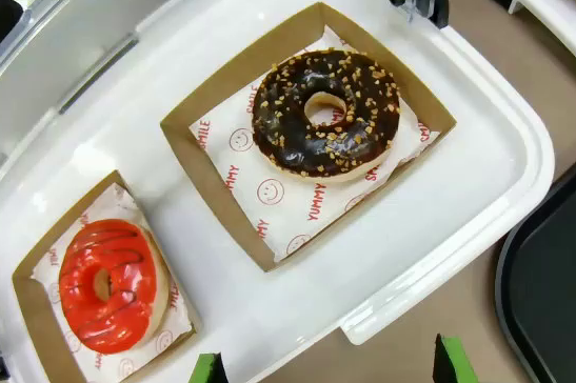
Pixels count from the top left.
If the chocolate donut @ [335, 153] is handed over to where the red donut @ [113, 279] sits, which way does it travel in the image, left or right? Return JSON.
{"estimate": "left"}
Which horizontal direction in the image must a gripper holding the chocolate donut @ [335, 153] go to deliver it to the red donut @ [113, 279], right or left? Return JSON.
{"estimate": "left"}
